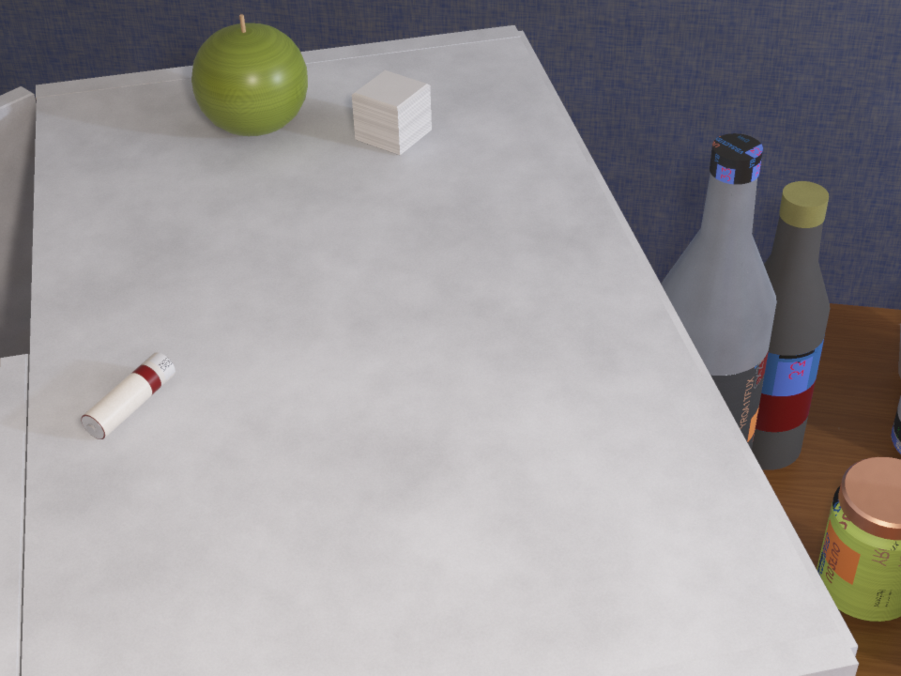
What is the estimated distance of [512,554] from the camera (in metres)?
0.568

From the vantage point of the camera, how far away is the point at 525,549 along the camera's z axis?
57.0 centimetres

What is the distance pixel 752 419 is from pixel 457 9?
656 millimetres

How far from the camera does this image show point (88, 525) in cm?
58.6

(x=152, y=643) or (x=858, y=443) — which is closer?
(x=152, y=643)

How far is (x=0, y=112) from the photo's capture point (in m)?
0.853

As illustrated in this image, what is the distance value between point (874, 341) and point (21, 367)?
737mm

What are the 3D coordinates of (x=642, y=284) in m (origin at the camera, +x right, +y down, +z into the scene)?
(0.099, -0.027, 0.703)

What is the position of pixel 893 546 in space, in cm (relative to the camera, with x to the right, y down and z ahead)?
(28.2, 13.3, 86.8)

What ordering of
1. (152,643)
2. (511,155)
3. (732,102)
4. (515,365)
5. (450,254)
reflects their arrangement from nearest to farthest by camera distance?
(152,643) → (515,365) → (450,254) → (511,155) → (732,102)

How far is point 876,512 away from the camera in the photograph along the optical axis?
0.867 meters

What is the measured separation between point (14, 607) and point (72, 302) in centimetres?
19.7

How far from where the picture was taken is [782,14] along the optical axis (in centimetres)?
135.8

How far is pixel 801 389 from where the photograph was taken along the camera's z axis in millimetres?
982

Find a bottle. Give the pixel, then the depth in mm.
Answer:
(793,326), 940 mm

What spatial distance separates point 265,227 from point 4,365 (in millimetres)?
161

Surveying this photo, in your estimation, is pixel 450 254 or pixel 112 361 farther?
pixel 450 254

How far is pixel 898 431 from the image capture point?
40.53 inches
